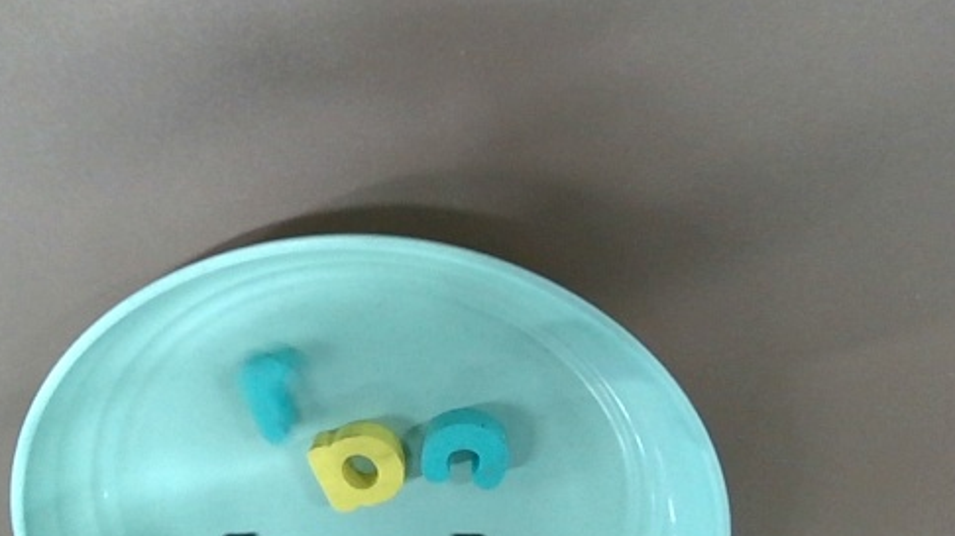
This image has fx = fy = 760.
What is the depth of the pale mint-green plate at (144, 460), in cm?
20.3
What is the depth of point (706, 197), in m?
0.19
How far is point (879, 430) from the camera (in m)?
0.21
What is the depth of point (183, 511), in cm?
23.0
